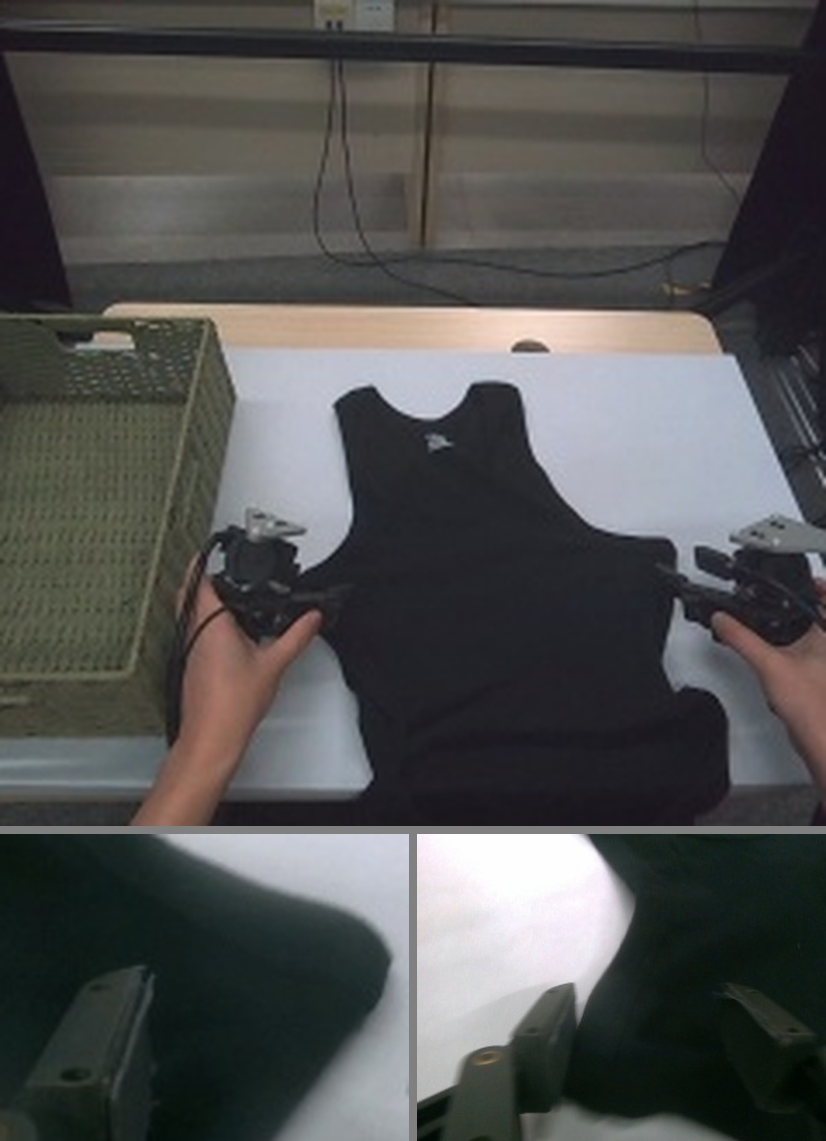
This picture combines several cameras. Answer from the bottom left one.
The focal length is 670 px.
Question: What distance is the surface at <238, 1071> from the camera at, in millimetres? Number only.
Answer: 144

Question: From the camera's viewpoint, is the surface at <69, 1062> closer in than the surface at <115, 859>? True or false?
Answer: true

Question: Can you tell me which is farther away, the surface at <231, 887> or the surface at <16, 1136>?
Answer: surface at <231, 887>

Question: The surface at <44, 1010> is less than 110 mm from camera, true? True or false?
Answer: false

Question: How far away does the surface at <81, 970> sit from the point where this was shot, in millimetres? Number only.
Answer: 168

